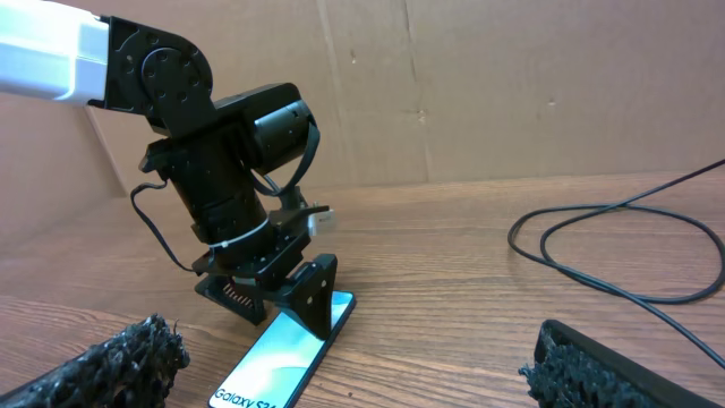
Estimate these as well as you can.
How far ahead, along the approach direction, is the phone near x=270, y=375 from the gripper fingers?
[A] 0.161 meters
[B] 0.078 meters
[A] 0.161 meters
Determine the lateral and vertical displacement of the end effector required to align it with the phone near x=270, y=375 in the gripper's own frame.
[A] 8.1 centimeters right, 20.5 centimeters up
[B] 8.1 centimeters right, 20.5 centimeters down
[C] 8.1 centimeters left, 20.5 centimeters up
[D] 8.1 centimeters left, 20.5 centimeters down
[D] 8.1 centimeters left, 20.5 centimeters down
